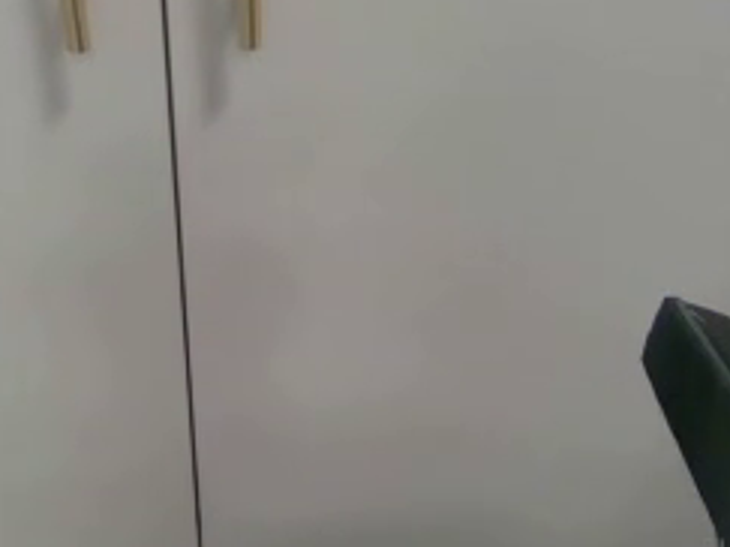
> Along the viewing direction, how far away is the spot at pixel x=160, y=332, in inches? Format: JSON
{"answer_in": 23.1}
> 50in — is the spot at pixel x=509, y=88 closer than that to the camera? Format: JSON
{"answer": true}
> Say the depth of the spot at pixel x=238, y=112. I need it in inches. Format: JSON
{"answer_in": 20.3}
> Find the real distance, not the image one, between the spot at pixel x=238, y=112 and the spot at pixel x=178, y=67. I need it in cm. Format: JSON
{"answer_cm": 3.9}
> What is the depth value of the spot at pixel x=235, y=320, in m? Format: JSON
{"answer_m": 0.590}
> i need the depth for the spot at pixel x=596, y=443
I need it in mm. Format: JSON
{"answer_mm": 692}
